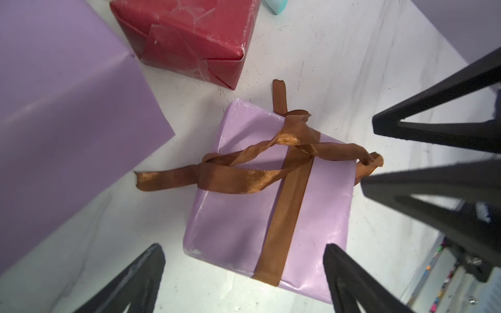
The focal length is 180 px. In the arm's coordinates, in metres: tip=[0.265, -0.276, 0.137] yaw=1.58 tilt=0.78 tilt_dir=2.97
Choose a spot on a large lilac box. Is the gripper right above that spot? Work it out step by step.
Large lilac box: pixel (228, 221)
Spot straight below the gripper: (237, 241)
Error right in the image ≈ -0.007 m
Error up in the image ≈ 0.013 m
Image right, in the arm's axes = (cos(yaw), sin(yaw)) = (cos(1.58), sin(1.58)) = (-0.009, 1.000)
Image up, in the arm's axes = (-sin(yaw), cos(yaw)) = (-1.000, -0.009)
Move = error right * image right + error up * image up = -0.007 * (-0.009, 1.000) + 0.013 * (-1.000, -0.009) = (-0.013, -0.007) m
Goal = tip + move = (0.265, -0.276) + (-0.013, -0.007) = (0.252, -0.283) m
Length of the move = sqrt((-0.013)^2 + (-0.007)^2) = 0.015 m
Lined up (within 0.02 m)? 0.015 < 0.02, so yes
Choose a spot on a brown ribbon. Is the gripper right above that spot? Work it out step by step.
Brown ribbon: pixel (216, 175)
Spot straight below the gripper: (237, 241)
Error right in the image ≈ -0.018 m
Error up in the image ≈ 0.046 m
Image right, in the arm's axes = (cos(yaw), sin(yaw)) = (cos(1.58), sin(1.58)) = (-0.009, 1.000)
Image up, in the arm's axes = (-sin(yaw), cos(yaw)) = (-1.000, -0.009)
Move = error right * image right + error up * image up = -0.018 * (-0.009, 1.000) + 0.046 * (-1.000, -0.009) = (-0.046, -0.018) m
Goal = tip + move = (0.265, -0.276) + (-0.046, -0.018) = (0.219, -0.294) m
Length of the move = sqrt((-0.046)^2 + (-0.018)^2) = 0.049 m
Lined up (within 0.02 m)? 0.049 >= 0.02, so no
